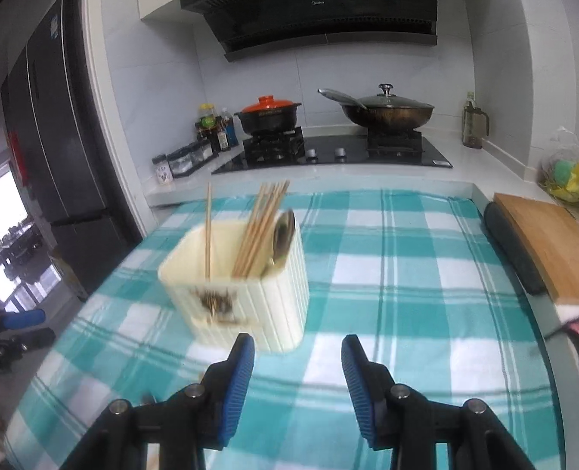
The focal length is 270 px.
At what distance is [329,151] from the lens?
855mm

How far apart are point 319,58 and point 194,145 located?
0.645m

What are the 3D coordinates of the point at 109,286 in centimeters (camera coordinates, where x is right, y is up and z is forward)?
(-41.7, -10.3, 50.1)

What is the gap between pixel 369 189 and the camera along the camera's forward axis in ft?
2.126

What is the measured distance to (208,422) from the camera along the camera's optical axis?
2.31 inches

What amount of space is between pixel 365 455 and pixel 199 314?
242mm

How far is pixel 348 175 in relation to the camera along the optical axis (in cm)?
64.8

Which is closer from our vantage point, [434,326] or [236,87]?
[434,326]

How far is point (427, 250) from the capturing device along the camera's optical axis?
1.421 feet

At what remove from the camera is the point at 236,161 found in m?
0.920

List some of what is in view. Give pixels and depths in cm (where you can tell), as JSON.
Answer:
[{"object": "wooden cutting board", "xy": [559, 247]}, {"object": "cream ribbed utensil holder", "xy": [240, 290], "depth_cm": 25.5}, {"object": "orange lid", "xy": [266, 104], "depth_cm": 85.1}, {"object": "teal checked tablecloth", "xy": [409, 282], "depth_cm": 37.4}, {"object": "lidded wok", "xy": [387, 112], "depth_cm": 68.2}, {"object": "stove", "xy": [331, 153], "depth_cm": 82.1}]

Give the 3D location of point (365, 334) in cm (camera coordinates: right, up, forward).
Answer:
(9.8, -12.6, 31.0)

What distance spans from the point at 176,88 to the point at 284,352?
113.3cm

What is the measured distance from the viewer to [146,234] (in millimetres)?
868

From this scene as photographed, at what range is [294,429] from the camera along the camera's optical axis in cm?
21.9

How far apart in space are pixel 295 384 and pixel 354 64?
116.0 cm

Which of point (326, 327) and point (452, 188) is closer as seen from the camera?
point (326, 327)

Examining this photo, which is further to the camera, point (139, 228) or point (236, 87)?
point (236, 87)
